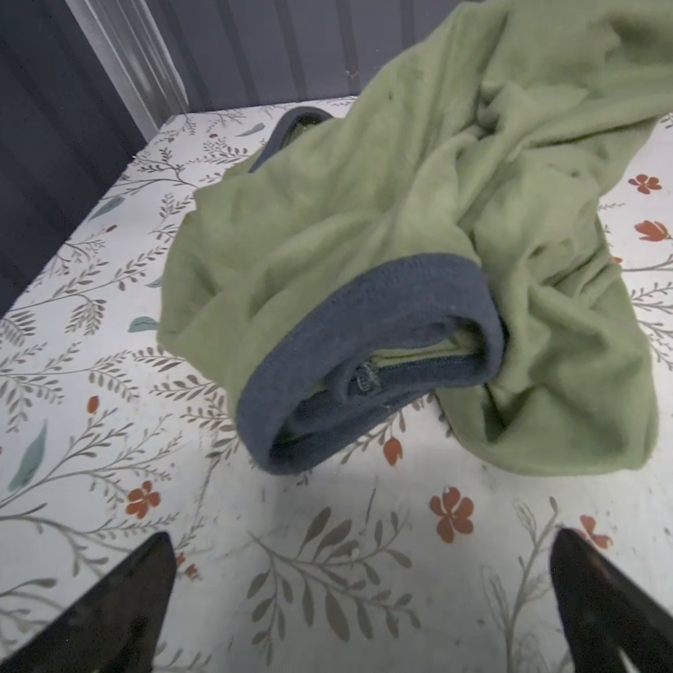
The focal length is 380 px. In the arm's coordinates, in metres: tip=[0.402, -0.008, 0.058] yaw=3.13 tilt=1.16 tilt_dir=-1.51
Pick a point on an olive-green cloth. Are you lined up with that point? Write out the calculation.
Olive-green cloth: at (479, 148)
Where the gripper would land if lowered vertically: (380, 585)
Offset right in the image ≈ 0.050 m
Offset up in the image ≈ 0.111 m
Image right, in the arm's axes = (cos(yaw), sin(yaw)) = (cos(3.13), sin(3.13)) = (-1.000, 0.012)
Image up, in the arm's axes = (-sin(yaw), cos(yaw)) = (-0.012, -1.000)
Move = offset right × image right + offset up × image up = 0.050 × (-1.000, 0.012) + 0.111 × (-0.012, -1.000) = (-0.051, -0.110) m
Target = tip + move = (0.402, -0.008) + (-0.051, -0.110) = (0.351, -0.118) m
Distance to move = √((-0.051)² + (-0.110)²) = 0.121 m
Lined up (within 0.02 m)? 0.121 ≥ 0.02, so no
